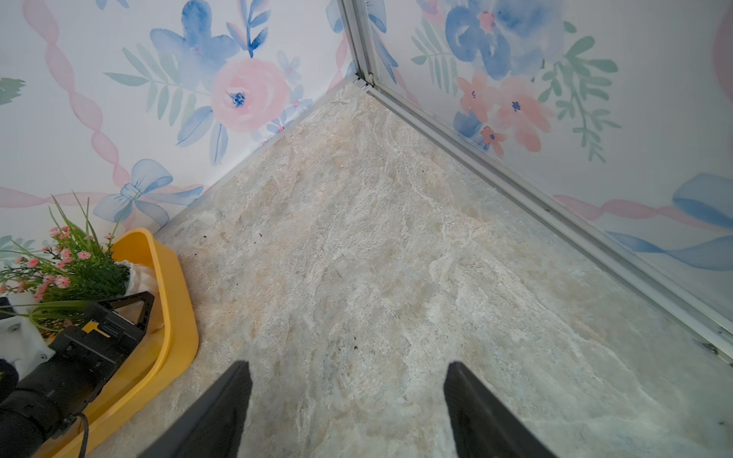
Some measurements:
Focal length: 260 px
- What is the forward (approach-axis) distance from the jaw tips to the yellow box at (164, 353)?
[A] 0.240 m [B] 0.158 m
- B
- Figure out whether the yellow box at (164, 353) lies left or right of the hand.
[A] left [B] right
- A
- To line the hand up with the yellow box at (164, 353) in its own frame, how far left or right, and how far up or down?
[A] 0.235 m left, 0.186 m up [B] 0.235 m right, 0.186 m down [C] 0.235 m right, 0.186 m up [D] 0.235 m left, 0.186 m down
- D
